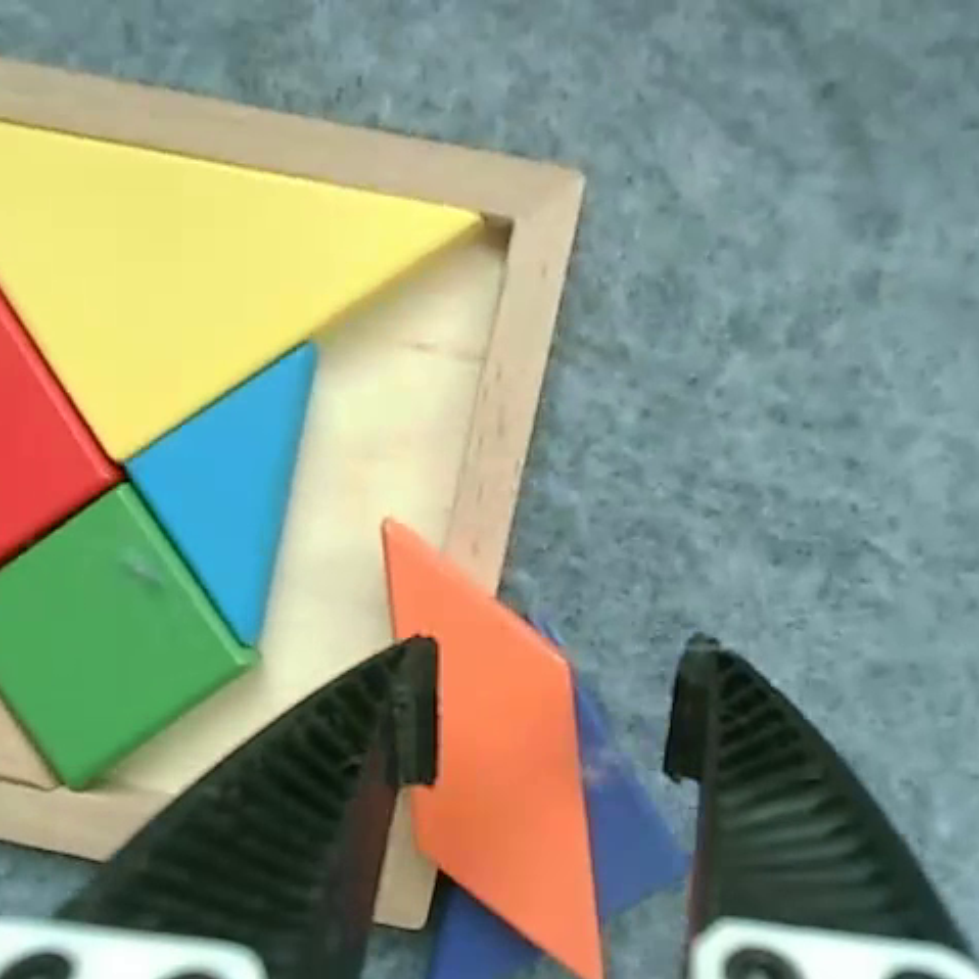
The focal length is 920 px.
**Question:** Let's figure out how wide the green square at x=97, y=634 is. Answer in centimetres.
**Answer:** Around 3.5 centimeters

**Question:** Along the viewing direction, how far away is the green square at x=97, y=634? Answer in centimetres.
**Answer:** Around 14.4 centimeters

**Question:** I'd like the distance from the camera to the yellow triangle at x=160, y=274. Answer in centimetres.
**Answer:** Around 14.4 centimeters

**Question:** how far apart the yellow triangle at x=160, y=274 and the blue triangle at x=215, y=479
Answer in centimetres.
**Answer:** Around 3.3 centimeters

